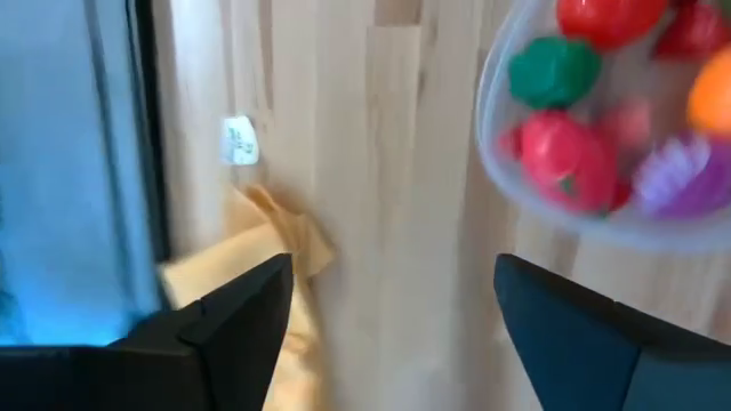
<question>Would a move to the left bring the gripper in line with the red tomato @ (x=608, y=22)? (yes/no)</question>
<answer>no</answer>
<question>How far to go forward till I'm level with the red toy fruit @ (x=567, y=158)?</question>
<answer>Around 4.5 inches to go.</answer>
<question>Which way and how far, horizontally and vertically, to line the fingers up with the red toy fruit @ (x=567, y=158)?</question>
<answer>Shift 4.1 inches right and 0.4 inches up.</answer>
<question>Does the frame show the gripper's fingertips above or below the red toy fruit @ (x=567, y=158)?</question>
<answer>In the frame, the gripper's fingertips are below the red toy fruit @ (x=567, y=158).</answer>
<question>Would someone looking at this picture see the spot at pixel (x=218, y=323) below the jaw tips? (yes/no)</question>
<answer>Yes.</answer>
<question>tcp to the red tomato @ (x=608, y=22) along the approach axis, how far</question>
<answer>4.8 inches forward.</answer>
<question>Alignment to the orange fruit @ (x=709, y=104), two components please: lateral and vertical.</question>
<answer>6.7 inches right and 1.6 inches up, roughly.</answer>
